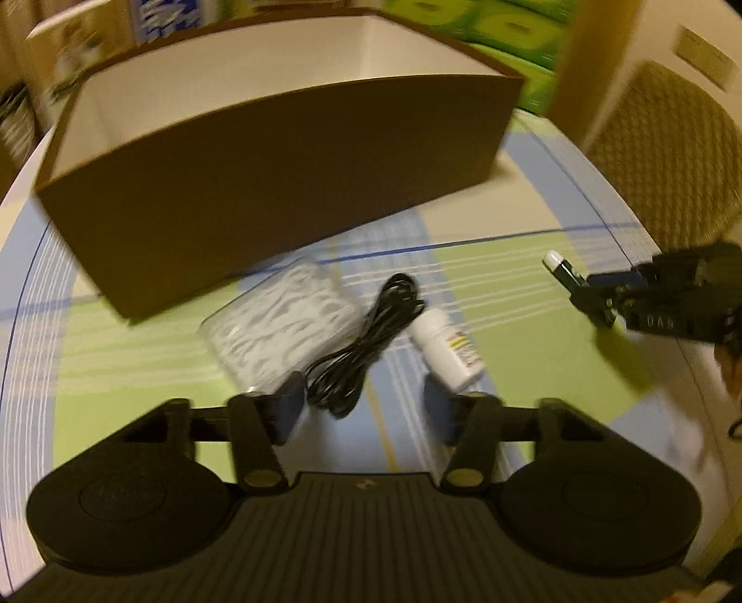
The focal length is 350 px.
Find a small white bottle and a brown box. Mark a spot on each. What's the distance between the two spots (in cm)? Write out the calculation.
Small white bottle: pixel (450, 352), depth: about 18.1 cm
Brown box: pixel (278, 185), depth: about 18.4 cm
Difference across the image: about 13.3 cm
Depth difference = 18.4 - 18.1 = 0.3 cm
Distance = sqrt(difference across the image^2 + depth difference^2) = sqrt(13.3^2 + 0.3^2) = 13.3 cm
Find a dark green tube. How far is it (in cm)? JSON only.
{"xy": [561, 266], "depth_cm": 24.5}
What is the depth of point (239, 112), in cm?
13.6
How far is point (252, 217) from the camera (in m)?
0.19
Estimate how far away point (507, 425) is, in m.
0.09
